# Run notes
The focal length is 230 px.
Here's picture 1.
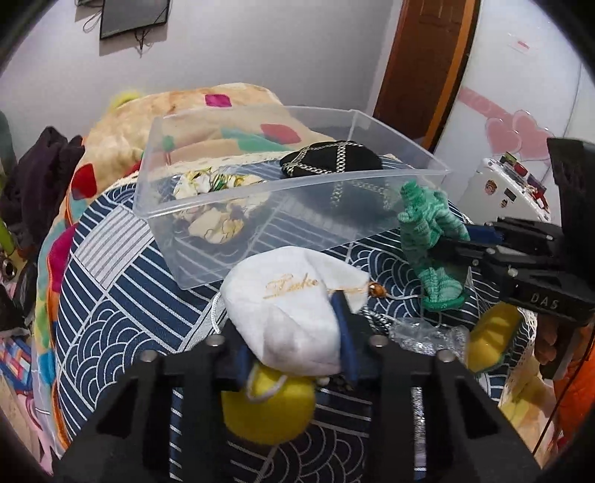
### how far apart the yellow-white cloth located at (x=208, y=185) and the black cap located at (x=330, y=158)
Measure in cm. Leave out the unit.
12.0

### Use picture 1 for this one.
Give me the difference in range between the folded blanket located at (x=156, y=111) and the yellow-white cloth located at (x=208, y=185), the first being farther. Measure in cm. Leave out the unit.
29.6

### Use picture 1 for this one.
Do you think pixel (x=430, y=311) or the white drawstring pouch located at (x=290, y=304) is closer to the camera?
white drawstring pouch located at (x=290, y=304)

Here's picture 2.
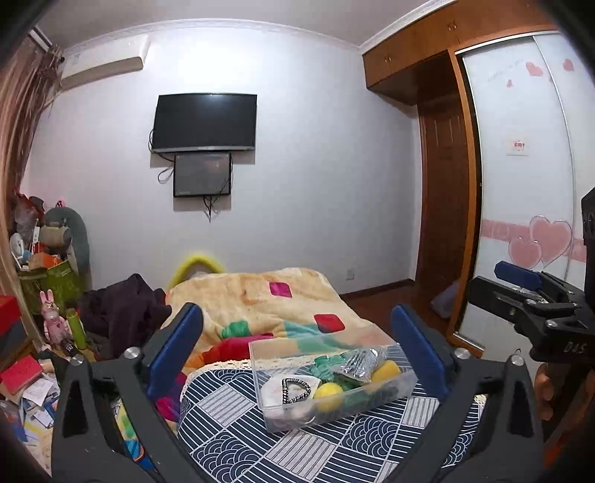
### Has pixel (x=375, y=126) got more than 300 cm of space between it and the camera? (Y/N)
N.

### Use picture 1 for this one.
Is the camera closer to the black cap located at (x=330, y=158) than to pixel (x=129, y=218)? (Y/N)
N.

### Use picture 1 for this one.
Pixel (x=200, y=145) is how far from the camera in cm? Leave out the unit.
22.1

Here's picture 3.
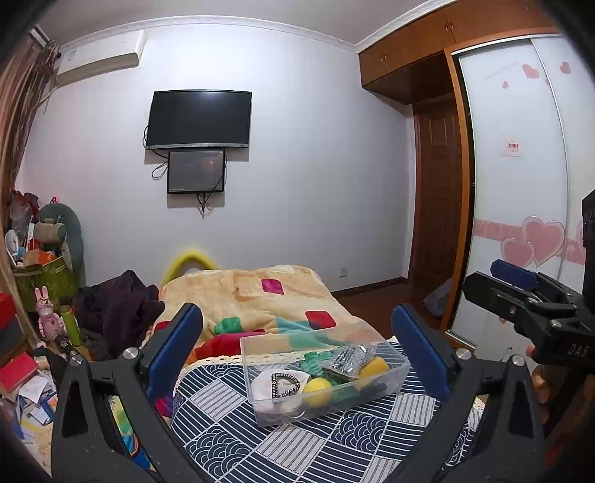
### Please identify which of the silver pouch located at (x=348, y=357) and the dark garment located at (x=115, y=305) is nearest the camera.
silver pouch

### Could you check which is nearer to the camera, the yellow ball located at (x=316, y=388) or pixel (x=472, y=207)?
yellow ball located at (x=316, y=388)

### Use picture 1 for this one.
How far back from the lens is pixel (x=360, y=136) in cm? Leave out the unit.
27.7

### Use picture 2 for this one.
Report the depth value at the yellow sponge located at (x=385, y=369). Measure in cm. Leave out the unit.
28.7

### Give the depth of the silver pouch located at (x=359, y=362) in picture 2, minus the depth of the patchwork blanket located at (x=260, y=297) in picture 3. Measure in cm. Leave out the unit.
-49.9

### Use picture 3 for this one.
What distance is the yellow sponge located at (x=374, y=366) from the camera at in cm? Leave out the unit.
30.0

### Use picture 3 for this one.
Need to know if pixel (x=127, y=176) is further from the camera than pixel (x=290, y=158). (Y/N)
N.

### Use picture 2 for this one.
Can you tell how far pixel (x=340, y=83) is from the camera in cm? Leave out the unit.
167.1

